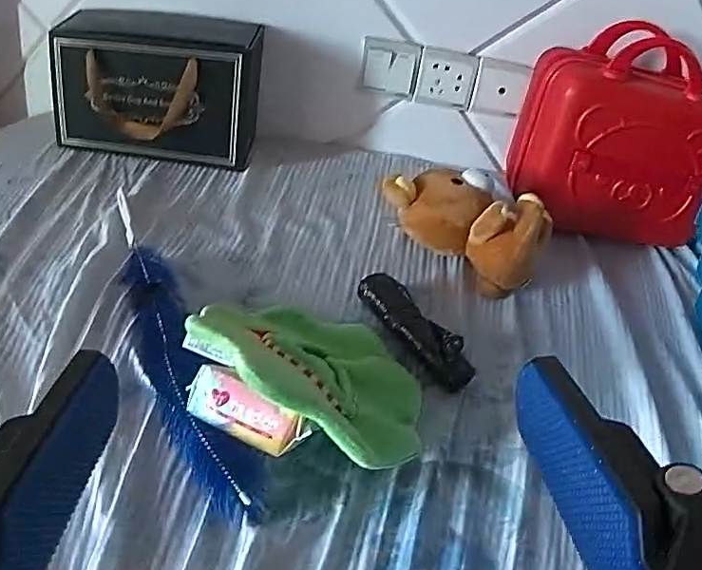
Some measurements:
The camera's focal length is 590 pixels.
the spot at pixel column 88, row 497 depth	40 centimetres
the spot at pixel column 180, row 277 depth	60 centimetres
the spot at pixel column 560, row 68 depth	66 centimetres
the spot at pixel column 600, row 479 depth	8 centimetres
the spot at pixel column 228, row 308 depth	54 centimetres
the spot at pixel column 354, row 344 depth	56 centimetres
